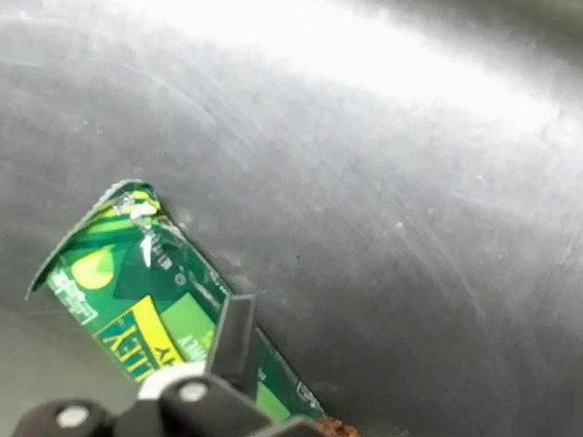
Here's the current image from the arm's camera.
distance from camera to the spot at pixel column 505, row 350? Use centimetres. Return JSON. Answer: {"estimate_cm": 23.8}
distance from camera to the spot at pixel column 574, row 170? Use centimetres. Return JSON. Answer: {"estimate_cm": 22.6}
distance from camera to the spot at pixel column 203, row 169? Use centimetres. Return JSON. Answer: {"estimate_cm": 22.9}
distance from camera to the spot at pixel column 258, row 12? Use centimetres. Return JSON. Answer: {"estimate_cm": 21.9}
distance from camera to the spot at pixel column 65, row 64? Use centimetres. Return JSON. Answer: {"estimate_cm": 22.3}
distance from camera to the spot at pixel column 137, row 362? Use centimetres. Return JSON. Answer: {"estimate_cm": 21.9}
